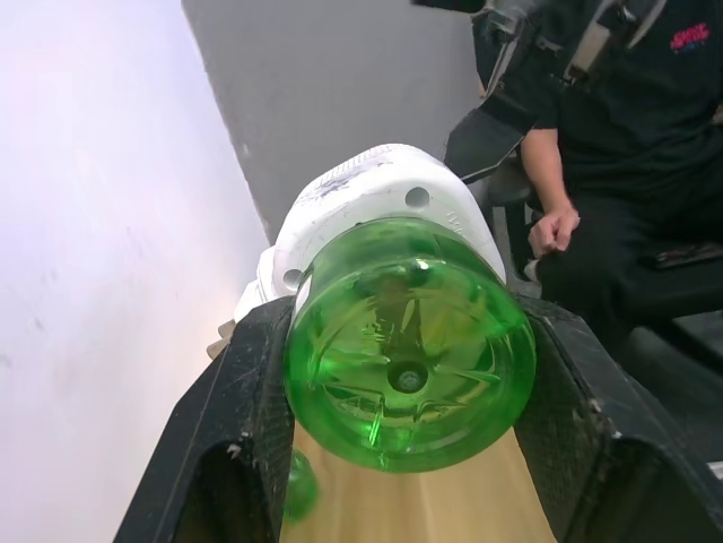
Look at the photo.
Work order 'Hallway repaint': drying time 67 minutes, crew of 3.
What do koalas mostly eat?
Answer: Koalas mostly eat eucalyptus leaves.
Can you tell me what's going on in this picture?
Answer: A black two-fingered gripper holds a green bottle with its base toward the camera, above a wooden surface, while a person in dark clothes sits in the background.
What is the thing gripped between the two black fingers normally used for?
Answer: It is normally used for holding liquids such as drinks.
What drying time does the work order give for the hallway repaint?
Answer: The work order gives a drying time of 67 minutes.
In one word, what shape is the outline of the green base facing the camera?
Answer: Round
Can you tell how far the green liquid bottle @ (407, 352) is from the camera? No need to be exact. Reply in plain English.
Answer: Close to 8 centimetres.
